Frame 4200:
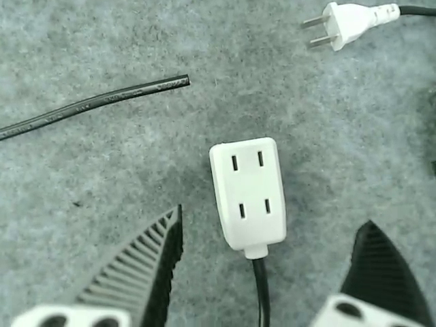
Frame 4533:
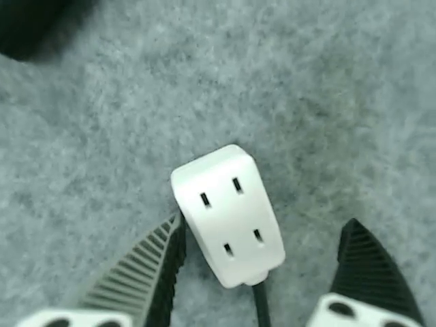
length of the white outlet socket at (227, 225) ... 54 mm
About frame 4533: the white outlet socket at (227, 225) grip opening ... 28 mm
